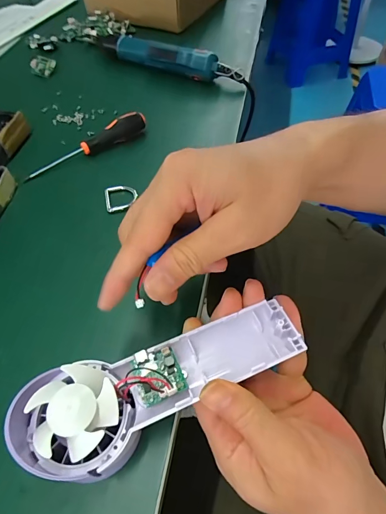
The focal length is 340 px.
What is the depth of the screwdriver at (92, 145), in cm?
37.1
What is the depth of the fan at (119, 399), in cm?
20.6
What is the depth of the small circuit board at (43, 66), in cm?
48.7
